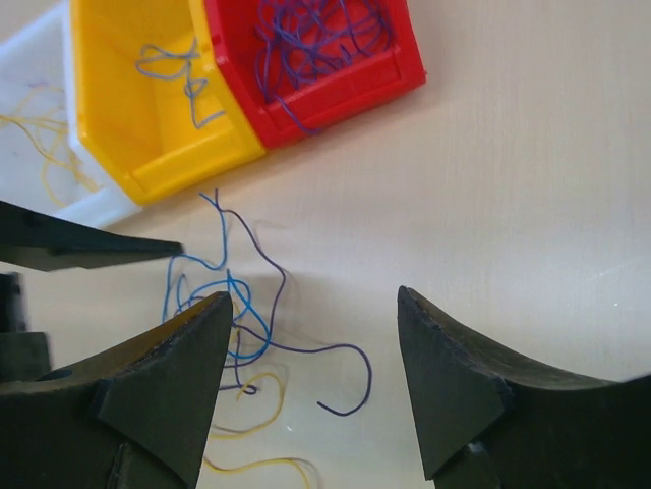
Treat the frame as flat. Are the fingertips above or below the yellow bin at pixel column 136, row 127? Below
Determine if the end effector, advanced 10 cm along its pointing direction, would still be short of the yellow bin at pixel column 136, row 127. Yes
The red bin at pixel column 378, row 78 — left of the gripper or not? No
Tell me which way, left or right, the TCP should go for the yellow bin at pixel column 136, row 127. Left
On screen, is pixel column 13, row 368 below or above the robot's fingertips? Below
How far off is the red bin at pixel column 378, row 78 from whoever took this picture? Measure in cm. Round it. 26 cm
